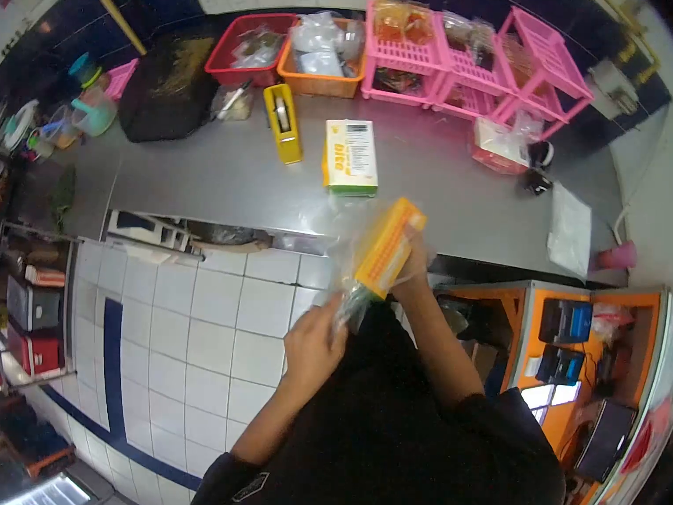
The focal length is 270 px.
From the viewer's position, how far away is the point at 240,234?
103.4cm

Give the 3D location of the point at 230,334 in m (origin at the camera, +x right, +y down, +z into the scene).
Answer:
(-0.591, 0.464, 1.391)

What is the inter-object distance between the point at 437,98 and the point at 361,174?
0.340 meters

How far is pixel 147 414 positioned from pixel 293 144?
1.984m

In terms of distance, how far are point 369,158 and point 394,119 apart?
242 millimetres

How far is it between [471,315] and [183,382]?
166.1 centimetres

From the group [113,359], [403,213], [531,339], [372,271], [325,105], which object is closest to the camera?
[372,271]

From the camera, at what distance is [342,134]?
0.578 meters

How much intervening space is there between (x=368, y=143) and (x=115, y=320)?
6.325 feet

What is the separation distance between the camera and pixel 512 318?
0.683 m

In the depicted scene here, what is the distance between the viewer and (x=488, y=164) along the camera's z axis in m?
0.611

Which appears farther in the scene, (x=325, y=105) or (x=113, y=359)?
(x=113, y=359)

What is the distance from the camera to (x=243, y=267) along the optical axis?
142.8 centimetres

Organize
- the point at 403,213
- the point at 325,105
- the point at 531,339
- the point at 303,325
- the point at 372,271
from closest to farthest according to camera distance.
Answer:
the point at 303,325
the point at 372,271
the point at 403,213
the point at 531,339
the point at 325,105

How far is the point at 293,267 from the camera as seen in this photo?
56.65 inches

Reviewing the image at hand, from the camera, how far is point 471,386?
359mm

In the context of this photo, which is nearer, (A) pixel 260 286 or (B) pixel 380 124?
(B) pixel 380 124

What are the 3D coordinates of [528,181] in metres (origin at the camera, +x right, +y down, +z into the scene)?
(0.575, -0.208, 0.637)

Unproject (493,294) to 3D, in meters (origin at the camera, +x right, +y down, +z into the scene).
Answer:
(0.545, 0.144, 0.817)

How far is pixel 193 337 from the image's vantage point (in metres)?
1.379

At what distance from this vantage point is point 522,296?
65.6 centimetres

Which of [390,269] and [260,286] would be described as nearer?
[390,269]

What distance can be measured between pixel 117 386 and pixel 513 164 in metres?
2.497
